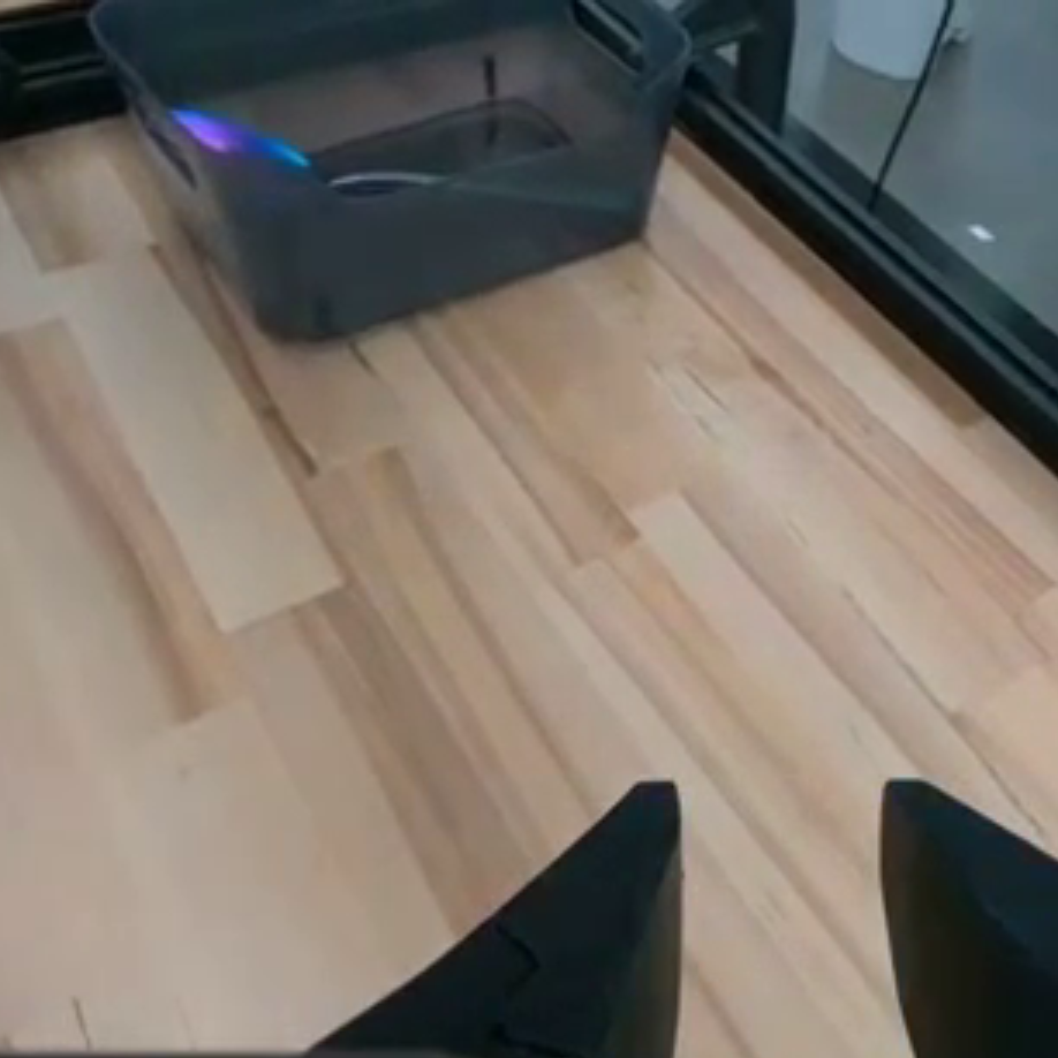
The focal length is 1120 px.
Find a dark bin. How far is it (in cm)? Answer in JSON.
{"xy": [409, 143], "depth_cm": 52.1}
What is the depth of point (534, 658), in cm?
36.1
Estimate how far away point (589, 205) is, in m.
0.47
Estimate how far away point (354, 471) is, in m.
0.40
